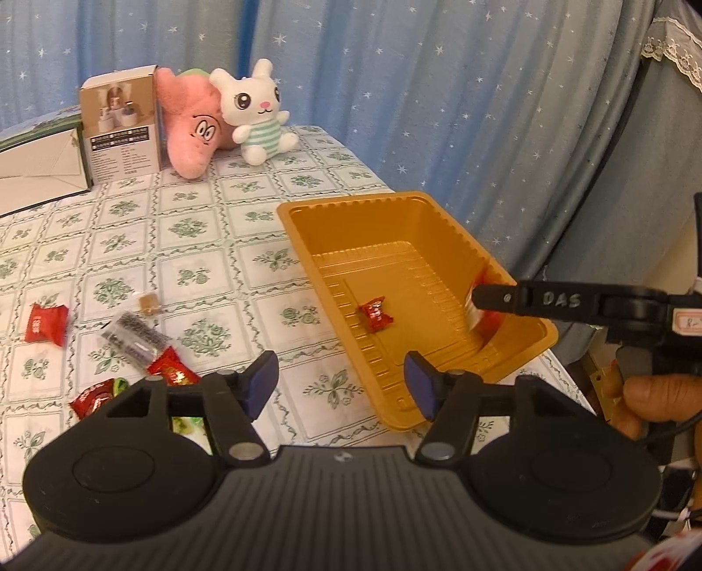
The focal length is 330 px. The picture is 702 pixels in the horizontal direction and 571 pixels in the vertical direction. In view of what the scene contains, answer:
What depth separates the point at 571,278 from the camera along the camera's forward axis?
0.99 m

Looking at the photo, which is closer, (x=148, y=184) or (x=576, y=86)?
(x=148, y=184)

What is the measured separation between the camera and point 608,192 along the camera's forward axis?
79.9 cm

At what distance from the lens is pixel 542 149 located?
89.0 cm

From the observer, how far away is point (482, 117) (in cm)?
85.9

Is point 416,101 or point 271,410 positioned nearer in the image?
point 271,410

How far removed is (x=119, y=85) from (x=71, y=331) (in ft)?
1.24

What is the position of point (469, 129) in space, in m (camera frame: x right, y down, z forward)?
(0.390, -0.456, 0.881)

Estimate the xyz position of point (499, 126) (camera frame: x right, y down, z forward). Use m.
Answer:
(0.503, -0.483, 0.883)

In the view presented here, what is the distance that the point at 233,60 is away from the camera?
1.877 ft

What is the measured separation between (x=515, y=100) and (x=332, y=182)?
0.74m

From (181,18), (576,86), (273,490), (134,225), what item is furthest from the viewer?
(576,86)

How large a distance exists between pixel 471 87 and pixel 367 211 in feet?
2.23

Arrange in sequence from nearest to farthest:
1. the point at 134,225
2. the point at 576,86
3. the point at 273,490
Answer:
the point at 273,490
the point at 134,225
the point at 576,86

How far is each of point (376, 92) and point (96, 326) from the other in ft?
2.64

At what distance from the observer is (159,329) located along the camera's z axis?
28.8 cm

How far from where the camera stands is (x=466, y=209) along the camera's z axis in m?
1.13

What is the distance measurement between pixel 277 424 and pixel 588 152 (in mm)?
1243

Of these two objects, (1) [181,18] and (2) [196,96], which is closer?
(2) [196,96]

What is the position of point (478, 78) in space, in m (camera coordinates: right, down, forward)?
(0.390, -0.570, 0.756)

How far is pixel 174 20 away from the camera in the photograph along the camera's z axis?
498mm

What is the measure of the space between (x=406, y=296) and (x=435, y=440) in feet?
1.05

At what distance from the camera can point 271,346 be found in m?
0.30
